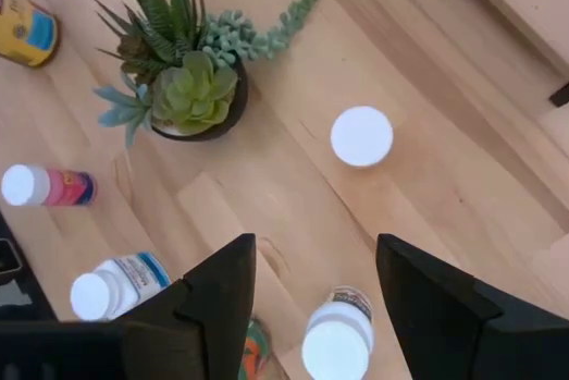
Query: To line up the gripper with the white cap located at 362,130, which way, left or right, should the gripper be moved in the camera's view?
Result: Right
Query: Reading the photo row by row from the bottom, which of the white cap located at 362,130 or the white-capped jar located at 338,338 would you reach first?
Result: The white-capped jar
